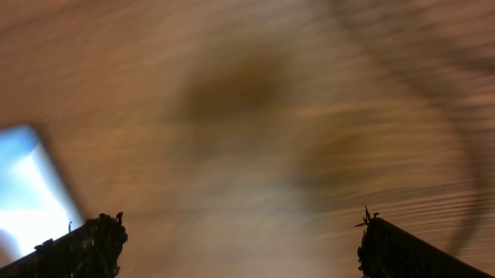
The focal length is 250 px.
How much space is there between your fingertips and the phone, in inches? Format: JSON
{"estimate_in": 8.2}

